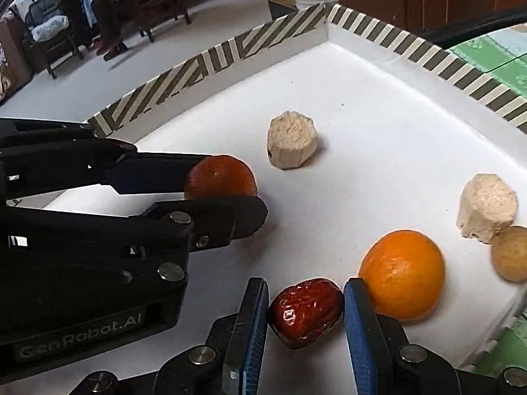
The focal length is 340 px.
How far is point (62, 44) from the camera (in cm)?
263.0
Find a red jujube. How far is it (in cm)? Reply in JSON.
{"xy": [305, 311], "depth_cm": 11.5}
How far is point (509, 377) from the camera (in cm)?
6.2
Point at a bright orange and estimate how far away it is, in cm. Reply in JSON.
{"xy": [402, 273], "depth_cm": 11.3}
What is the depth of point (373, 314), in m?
0.10
